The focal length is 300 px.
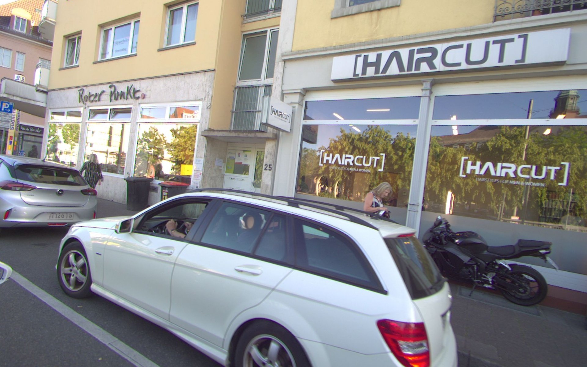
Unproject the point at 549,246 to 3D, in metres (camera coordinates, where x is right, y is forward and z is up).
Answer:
(3.64, 4.30, -0.74)

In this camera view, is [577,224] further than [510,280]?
Yes

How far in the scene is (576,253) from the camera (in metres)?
4.78

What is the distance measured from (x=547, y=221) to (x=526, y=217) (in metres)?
0.52

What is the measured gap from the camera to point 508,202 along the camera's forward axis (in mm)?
9290

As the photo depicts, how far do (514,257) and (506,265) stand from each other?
18 cm

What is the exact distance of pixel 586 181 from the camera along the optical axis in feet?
27.1

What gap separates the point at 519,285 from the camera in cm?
451

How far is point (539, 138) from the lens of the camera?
895 cm

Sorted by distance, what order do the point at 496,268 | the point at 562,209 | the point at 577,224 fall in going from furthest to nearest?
the point at 562,209
the point at 577,224
the point at 496,268

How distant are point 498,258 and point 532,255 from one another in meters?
0.42

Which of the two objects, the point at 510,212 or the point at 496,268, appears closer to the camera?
the point at 496,268

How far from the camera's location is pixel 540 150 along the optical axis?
8.99 m

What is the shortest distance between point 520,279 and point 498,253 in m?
0.45

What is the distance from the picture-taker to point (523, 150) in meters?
9.18

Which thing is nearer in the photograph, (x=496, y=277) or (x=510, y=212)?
(x=496, y=277)

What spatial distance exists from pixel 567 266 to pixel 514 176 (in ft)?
5.10

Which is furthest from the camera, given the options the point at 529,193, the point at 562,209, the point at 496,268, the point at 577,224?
the point at 529,193

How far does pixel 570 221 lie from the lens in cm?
799

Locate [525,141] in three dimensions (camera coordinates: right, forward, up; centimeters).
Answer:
(701, 919, 148)

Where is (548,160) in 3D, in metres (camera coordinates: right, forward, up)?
(7.46, 8.86, 0.89)

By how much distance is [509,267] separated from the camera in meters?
4.50

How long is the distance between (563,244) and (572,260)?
0.25 m
